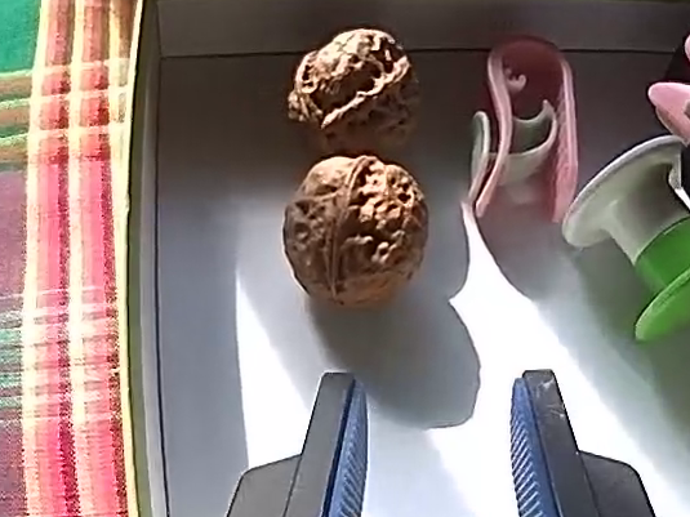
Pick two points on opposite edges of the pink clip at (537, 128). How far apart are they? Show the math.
Physical size ≈ 2.4 cm
Edge pixels: (473, 125), (575, 131)
Size in the image = √((575 - 473)² + (131 - 125)²) = 102 px
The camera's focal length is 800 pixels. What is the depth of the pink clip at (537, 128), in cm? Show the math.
Depth = focal length · physical size / size in the image = 800 · 2.4 / 102 = 18.8 cm
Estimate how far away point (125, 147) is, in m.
0.132
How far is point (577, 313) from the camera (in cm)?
17.0
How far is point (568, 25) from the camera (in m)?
0.213
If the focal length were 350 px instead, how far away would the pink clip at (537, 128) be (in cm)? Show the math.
Depth = focal length · physical size / size in the image = 350 · 2.4 / 102 = 8.2 cm
